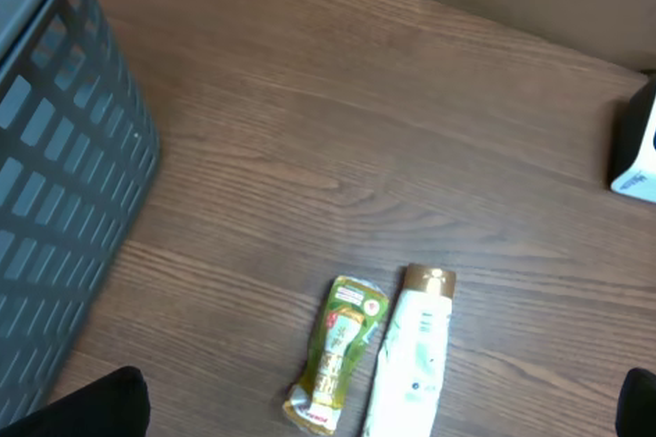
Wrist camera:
How much reach is still needed along the approach axis to get level with the grey slatted basket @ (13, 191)? Measure in centimeters. Format: JSON
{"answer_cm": 15.5}
Tell me how much farther the gripper must advance to line up with the white tube. Measure in centimeters. Format: JSON
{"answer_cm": 24.1}
how far do the fingers have to go forward to get to the green sachet
Measure in centimeters. Format: JSON
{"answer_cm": 23.0}
which way to nudge the arm for the white tube, left or right
Format: JSON
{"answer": "right"}
